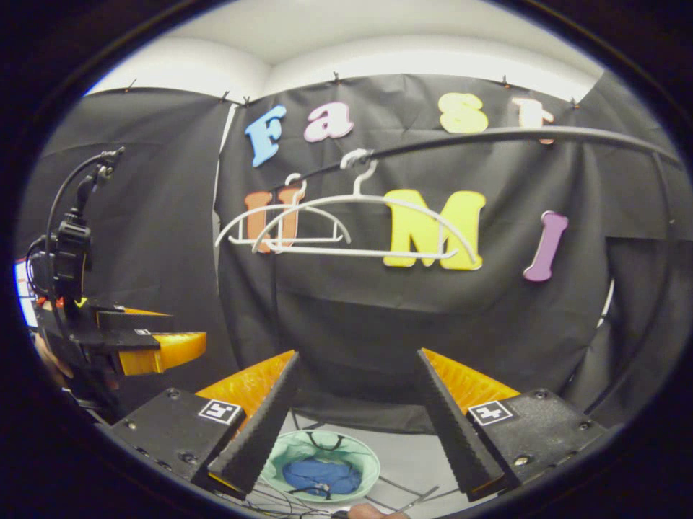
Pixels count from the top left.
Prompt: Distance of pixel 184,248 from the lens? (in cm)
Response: Approximately 86 centimetres

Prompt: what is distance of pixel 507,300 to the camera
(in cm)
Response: Approximately 69 centimetres

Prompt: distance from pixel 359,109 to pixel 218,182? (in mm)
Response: Approximately 799 millimetres

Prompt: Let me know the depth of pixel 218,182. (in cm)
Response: Approximately 102 centimetres

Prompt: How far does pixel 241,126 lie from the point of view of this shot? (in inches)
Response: Approximately 39 inches

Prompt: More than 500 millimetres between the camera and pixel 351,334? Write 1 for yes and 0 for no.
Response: 1

